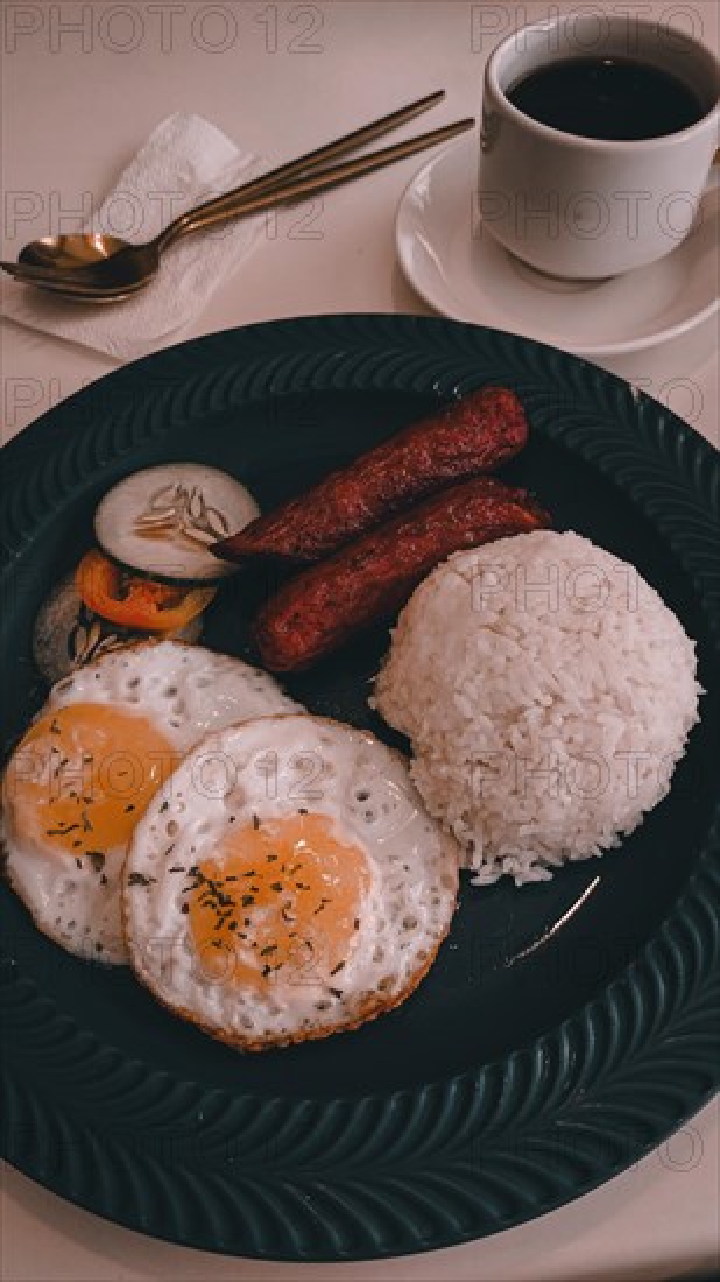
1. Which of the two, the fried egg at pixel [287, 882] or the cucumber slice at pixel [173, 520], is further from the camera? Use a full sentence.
Of the pair the fried egg at pixel [287, 882] and the cucumber slice at pixel [173, 520], the one farther out is the cucumber slice.
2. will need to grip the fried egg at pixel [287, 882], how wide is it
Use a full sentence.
The real-world width of the fried egg at pixel [287, 882] is close to 9.1 cm.
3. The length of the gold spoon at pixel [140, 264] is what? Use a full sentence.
The longest side of the gold spoon at pixel [140, 264] is approximately 16.7 cm.
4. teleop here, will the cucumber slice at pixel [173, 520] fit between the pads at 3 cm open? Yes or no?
no
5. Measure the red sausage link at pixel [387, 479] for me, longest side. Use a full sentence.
The span of the red sausage link at pixel [387, 479] along its longest direction is 10.1 cm.
